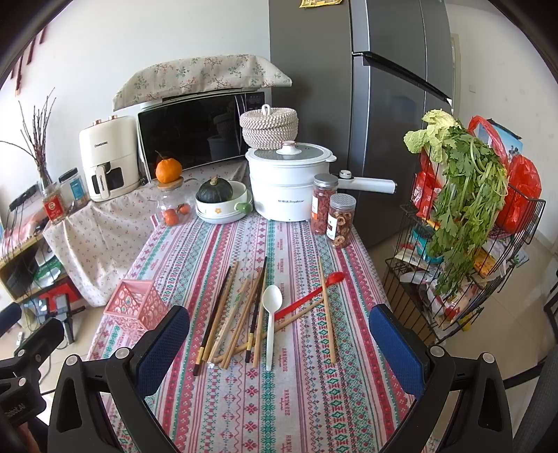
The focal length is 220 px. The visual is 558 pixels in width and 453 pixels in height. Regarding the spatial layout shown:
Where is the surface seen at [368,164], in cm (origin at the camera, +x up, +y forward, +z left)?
(26.1, 62.0, -28.6)

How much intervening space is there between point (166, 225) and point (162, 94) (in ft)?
1.330

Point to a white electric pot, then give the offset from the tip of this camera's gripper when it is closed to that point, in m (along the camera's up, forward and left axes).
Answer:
[287, 184], offset (0.180, 0.366, -0.016)

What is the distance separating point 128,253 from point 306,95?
0.937m

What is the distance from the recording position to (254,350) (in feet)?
0.988

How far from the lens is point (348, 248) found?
1.612 ft

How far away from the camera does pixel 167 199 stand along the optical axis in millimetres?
552

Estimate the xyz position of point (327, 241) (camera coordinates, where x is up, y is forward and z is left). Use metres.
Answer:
(0.010, 0.519, -0.116)

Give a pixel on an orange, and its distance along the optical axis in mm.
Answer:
(168, 170), 514 mm

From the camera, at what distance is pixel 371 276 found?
0.417 metres

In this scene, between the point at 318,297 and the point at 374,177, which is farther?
the point at 374,177

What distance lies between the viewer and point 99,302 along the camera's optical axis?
63.6 centimetres

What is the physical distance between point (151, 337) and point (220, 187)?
53.0 cm

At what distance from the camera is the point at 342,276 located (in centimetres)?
42.0

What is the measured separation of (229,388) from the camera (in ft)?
0.822

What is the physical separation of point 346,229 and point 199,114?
571 mm

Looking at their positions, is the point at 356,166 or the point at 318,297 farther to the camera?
the point at 356,166

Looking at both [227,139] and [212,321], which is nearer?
[212,321]

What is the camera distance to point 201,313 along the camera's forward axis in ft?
1.179

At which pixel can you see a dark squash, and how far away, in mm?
[219,198], 548 mm
